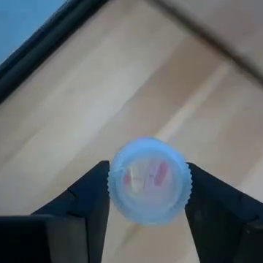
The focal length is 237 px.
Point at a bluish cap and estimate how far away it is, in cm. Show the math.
Position in the image: (147, 181)
Edges: (108, 181), (191, 181)
Apparent size = 191 - 108 = 83 px
Real size ≈ 3.1 cm
Distance from the camera = focal length × real size / apparent size = 237 × 3.1 / 83 = 8.9 cm
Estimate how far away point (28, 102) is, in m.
0.253
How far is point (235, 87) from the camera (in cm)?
25.0
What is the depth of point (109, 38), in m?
0.264
